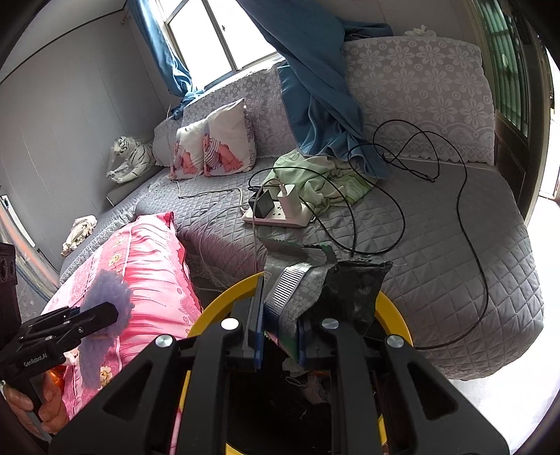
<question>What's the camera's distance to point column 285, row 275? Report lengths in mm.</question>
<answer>102 millimeters.</answer>
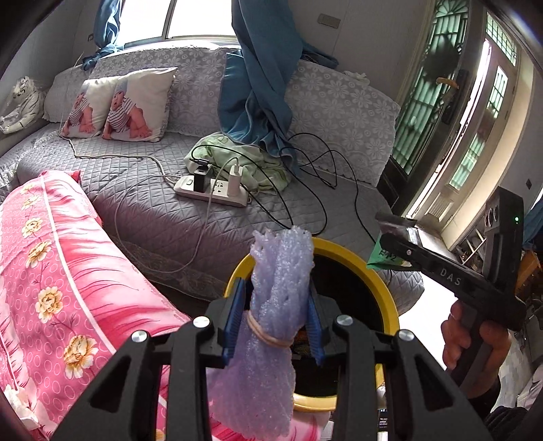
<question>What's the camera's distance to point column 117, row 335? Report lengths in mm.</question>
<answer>144 millimeters.</answer>
